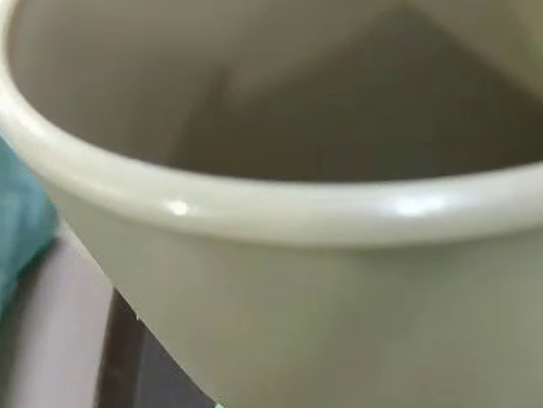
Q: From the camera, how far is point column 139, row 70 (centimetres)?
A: About 10.1cm from the camera.
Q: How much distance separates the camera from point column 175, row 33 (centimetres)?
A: Close to 10.5cm.
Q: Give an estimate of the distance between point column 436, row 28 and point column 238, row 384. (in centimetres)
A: I'd say 7.9cm.
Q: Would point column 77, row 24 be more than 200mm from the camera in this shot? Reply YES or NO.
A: NO.
